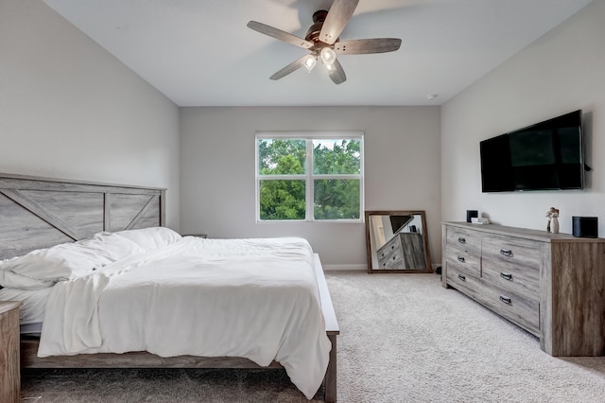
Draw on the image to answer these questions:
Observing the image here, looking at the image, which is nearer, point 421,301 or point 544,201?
point 544,201

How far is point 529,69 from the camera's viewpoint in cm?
260

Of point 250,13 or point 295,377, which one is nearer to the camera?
point 295,377

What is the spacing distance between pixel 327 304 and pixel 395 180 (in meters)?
2.89

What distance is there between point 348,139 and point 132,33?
302cm

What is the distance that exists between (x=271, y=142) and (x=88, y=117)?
239 centimetres

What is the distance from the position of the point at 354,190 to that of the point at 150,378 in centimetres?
346

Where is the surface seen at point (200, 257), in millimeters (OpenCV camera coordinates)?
(-834, 462, 2195)

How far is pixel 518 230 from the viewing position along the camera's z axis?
2484mm

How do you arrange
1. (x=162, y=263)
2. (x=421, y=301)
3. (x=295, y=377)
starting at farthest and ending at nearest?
(x=421, y=301)
(x=162, y=263)
(x=295, y=377)

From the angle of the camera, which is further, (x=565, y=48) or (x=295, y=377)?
(x=565, y=48)

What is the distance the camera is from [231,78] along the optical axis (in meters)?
3.21

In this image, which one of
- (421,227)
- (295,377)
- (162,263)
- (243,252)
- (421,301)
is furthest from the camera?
(421,227)

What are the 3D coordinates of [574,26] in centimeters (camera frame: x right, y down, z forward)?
(220, -141, 216)

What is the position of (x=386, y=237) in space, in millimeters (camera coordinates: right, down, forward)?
(1310, 570, 4188)

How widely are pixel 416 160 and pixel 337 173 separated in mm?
1274

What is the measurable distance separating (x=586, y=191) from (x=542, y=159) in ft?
1.42

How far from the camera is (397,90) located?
11.8ft

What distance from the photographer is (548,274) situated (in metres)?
1.93

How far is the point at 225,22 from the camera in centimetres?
220

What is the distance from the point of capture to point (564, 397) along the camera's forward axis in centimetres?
152

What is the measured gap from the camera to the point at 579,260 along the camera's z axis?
1.91m

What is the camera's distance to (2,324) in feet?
4.32
